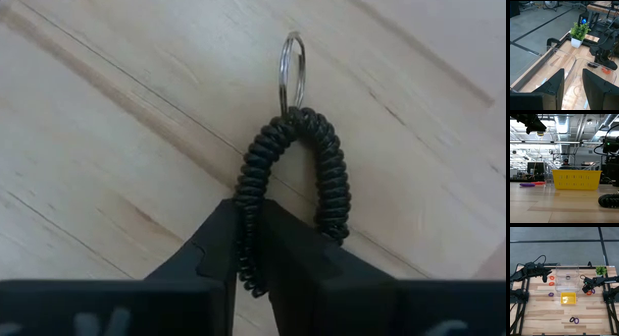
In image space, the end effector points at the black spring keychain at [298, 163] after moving up.
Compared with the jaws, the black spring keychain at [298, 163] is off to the right.
